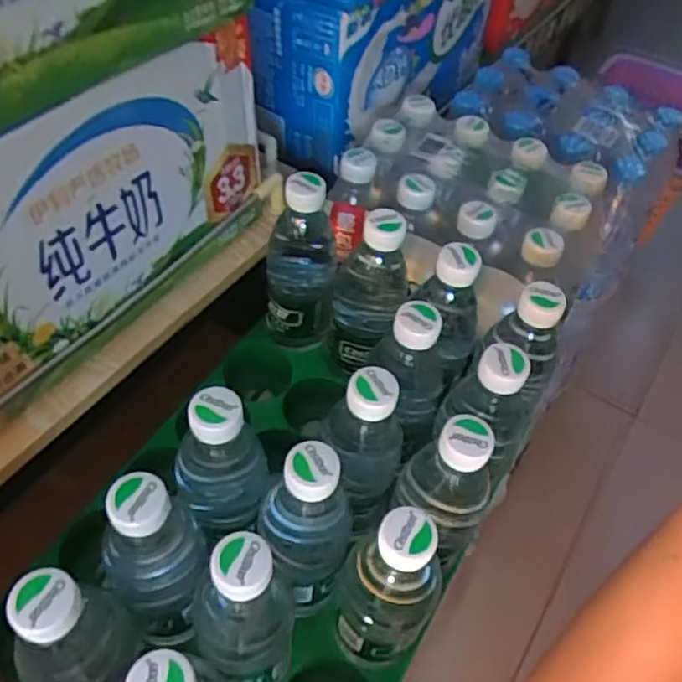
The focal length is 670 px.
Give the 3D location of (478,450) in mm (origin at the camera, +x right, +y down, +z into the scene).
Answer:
(83, 66, 402)

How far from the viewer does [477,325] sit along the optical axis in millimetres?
602

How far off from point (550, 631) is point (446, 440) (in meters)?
1.413

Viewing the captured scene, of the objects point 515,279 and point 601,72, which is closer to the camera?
point 515,279

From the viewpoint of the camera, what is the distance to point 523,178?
613 millimetres

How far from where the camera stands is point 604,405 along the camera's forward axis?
161.3 centimetres

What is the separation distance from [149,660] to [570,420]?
143.4 centimetres

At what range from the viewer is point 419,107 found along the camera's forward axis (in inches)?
26.97

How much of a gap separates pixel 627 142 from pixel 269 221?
0.389 metres

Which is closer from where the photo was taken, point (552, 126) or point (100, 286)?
point (100, 286)

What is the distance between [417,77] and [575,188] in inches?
10.35

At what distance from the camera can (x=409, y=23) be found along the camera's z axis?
2.240ft

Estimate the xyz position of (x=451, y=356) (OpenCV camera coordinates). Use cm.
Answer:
(9.8, 1.4, 59.4)

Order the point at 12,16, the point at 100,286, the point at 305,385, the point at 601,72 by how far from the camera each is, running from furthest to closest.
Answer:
the point at 601,72, the point at 305,385, the point at 100,286, the point at 12,16

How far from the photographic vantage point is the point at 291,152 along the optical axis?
0.742 metres

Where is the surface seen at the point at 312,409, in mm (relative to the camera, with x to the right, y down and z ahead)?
(-29, 69, 679)

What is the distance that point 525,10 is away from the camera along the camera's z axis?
1012 millimetres

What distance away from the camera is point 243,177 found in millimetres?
591

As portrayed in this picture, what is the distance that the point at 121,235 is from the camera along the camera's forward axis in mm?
494

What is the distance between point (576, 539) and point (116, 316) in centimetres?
133.1

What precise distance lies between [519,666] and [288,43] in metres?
1.464

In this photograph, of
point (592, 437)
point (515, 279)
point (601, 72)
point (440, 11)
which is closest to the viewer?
point (515, 279)
